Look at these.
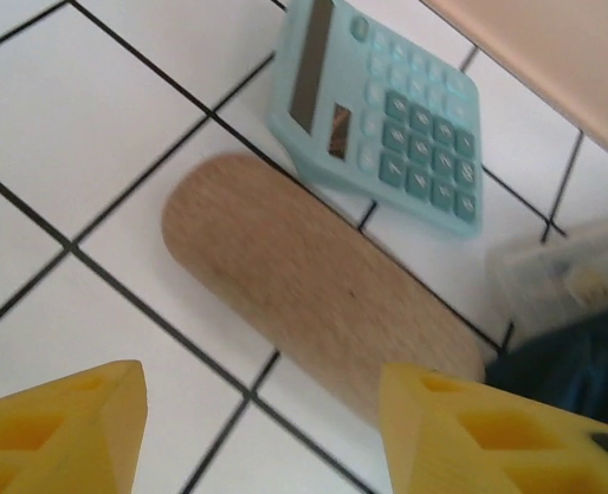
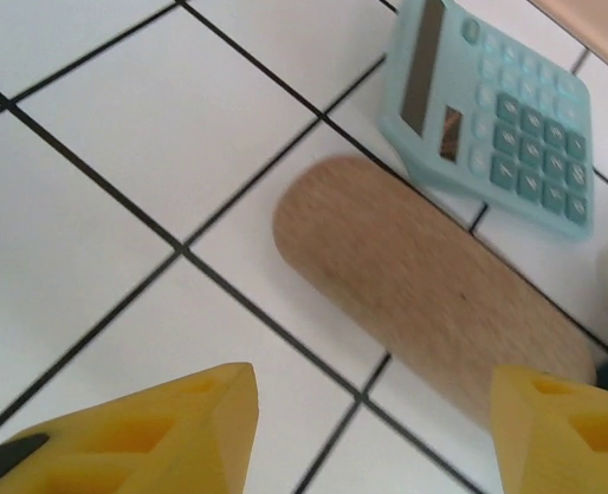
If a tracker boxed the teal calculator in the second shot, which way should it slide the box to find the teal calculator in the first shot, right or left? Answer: left
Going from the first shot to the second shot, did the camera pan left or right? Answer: left
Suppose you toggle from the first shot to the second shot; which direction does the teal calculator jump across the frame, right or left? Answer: right
